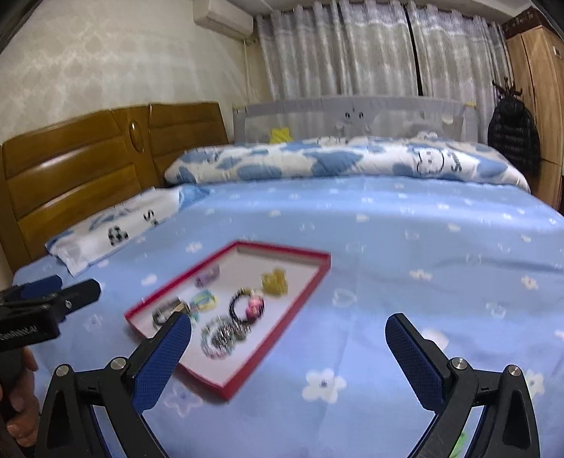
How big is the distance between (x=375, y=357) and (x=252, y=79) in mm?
2697

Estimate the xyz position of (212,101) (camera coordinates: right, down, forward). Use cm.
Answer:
(-58.6, -108.7, 170.4)

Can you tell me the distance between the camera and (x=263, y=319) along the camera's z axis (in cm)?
29.2

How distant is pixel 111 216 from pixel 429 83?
8.526ft

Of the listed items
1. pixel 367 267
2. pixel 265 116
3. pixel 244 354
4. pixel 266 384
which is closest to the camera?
pixel 266 384

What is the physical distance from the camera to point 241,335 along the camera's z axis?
0.26 m

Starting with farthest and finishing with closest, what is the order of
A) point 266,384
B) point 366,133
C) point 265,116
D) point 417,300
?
1. point 265,116
2. point 366,133
3. point 417,300
4. point 266,384

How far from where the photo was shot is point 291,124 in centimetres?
165.6

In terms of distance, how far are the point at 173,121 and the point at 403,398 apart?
1.62m

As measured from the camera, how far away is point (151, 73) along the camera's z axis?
1.09m

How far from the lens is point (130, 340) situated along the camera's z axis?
0.25 m

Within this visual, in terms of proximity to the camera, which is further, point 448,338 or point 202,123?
point 202,123

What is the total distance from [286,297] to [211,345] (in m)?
0.13

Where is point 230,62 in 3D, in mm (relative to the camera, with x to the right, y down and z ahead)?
(-512, -1668, 1852)

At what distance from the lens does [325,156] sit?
3.403ft

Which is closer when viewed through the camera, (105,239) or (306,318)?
(306,318)

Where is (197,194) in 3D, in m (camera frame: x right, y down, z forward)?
(-0.359, -0.152, 0.952)

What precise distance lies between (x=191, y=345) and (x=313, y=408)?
16.8cm

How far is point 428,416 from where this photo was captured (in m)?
0.13

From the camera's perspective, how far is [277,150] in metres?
1.17

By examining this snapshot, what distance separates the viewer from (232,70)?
1.89m

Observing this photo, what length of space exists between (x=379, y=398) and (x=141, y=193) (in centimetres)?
129.0
